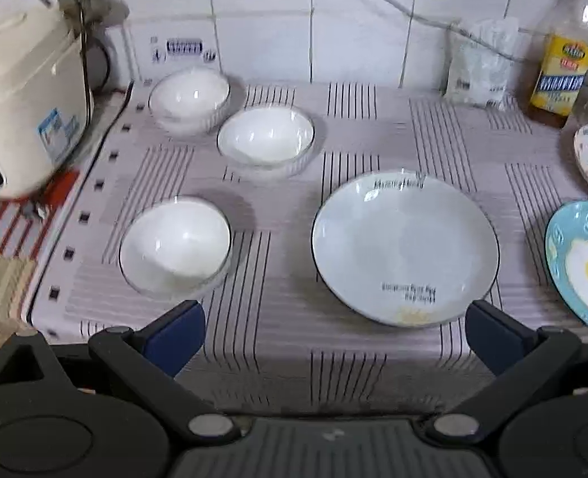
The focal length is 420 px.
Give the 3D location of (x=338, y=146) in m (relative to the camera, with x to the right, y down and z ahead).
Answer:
(0.061, -0.126, 0.560)

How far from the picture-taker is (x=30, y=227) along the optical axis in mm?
503

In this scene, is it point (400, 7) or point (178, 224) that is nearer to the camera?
point (178, 224)

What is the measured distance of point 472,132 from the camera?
0.569m

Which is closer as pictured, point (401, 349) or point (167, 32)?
point (401, 349)

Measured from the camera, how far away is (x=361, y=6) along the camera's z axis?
0.536 m

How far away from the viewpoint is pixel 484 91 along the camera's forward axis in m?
0.563

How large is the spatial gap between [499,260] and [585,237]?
0.138 m

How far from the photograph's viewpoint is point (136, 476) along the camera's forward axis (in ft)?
0.164

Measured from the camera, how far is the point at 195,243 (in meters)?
0.464

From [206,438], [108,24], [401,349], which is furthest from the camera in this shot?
[108,24]

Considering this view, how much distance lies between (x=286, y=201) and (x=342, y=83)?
0.849 ft

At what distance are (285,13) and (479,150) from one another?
34.9 centimetres

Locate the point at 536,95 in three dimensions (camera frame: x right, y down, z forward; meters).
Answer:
(0.379, -0.223, 0.551)

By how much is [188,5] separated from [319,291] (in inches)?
18.16

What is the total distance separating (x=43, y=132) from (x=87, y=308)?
244mm

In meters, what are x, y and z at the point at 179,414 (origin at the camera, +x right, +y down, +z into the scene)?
(-0.020, 0.031, 0.067)

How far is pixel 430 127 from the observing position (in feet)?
1.894

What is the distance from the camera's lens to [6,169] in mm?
459

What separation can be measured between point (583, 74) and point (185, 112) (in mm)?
611

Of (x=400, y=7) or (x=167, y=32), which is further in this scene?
(x=167, y=32)

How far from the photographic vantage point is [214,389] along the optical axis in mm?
476

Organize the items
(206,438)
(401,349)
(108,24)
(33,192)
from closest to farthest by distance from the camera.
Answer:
1. (206,438)
2. (401,349)
3. (33,192)
4. (108,24)
